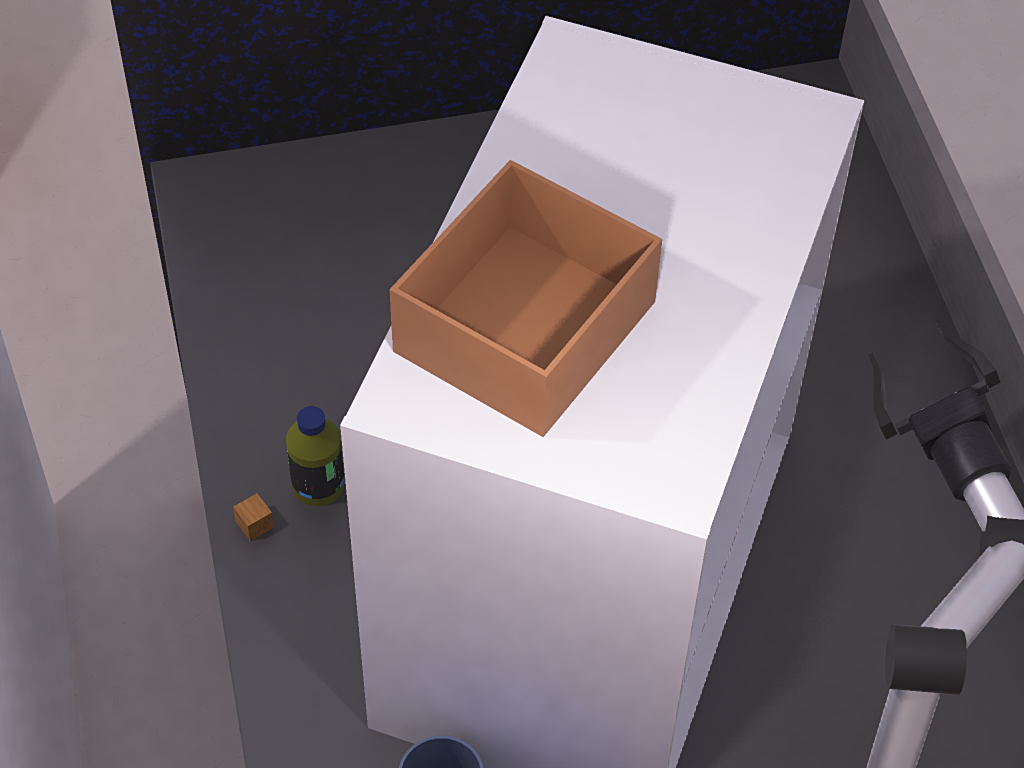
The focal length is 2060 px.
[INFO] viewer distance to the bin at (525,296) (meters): 1.78
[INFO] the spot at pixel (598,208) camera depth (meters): 1.73
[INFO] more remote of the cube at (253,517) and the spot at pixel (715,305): cube at (253,517)
